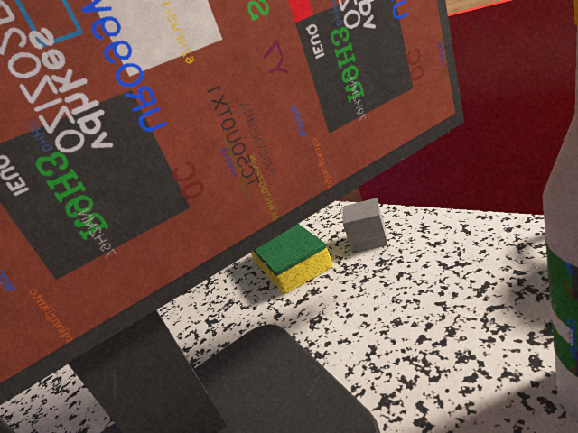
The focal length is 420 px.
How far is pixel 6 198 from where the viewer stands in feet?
0.656

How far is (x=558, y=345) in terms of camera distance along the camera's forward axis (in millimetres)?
231

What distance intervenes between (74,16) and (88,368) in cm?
19.0

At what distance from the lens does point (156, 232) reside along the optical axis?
239 mm

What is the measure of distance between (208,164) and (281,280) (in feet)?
0.701

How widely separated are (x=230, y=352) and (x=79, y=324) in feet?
0.560

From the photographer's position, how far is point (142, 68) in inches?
8.47

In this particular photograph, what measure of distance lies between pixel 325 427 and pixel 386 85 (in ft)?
0.772

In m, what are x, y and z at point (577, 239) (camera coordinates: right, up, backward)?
(0.124, -0.010, -0.183)

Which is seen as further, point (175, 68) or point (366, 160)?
point (366, 160)

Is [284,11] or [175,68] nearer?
[175,68]

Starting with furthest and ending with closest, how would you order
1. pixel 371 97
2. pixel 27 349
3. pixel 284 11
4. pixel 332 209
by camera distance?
pixel 332 209
pixel 371 97
pixel 284 11
pixel 27 349

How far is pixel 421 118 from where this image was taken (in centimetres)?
31.7

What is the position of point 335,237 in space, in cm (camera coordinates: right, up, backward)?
(5.5, -2.5, -50.6)

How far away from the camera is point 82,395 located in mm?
409

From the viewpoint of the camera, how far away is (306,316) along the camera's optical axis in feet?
1.314

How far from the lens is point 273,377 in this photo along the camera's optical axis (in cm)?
33.5

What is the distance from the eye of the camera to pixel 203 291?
1.637 feet

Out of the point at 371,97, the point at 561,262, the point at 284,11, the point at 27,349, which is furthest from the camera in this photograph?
the point at 371,97

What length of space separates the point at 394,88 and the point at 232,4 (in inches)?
5.00

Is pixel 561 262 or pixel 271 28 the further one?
pixel 271 28

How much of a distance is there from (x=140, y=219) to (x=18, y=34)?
10.1 cm

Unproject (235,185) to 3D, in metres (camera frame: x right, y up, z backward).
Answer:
(-0.032, 0.019, -0.256)
